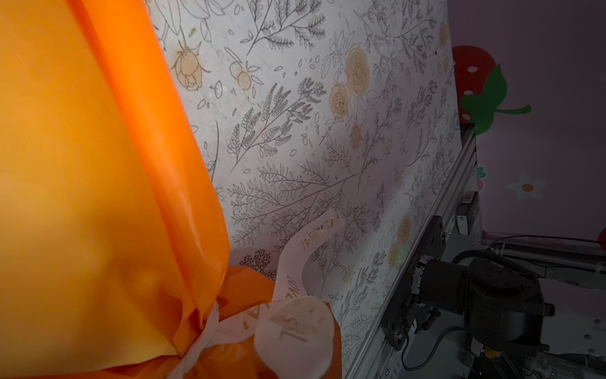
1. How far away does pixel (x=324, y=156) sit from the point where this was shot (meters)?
0.269
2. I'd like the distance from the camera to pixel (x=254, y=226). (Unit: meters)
0.216
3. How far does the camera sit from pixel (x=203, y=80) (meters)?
0.185
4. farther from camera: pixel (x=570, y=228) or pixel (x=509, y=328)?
pixel (x=570, y=228)
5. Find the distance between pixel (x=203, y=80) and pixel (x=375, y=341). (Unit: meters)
0.338
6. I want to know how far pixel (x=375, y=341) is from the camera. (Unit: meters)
0.362
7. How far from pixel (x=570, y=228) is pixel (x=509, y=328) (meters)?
0.428
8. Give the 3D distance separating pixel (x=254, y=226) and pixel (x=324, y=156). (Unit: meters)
0.092
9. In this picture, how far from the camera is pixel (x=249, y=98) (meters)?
0.210
